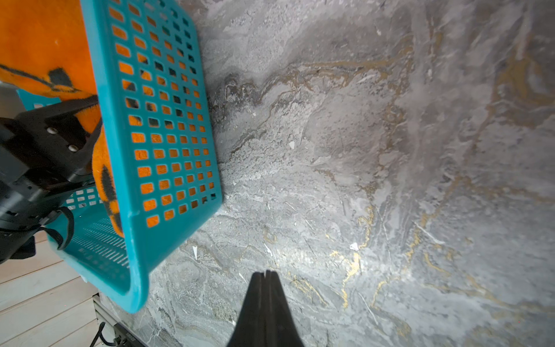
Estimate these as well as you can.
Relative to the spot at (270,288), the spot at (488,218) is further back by 0.9 inches.
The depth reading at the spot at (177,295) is 12.3 inches.
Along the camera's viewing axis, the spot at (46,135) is 6.8 inches out.
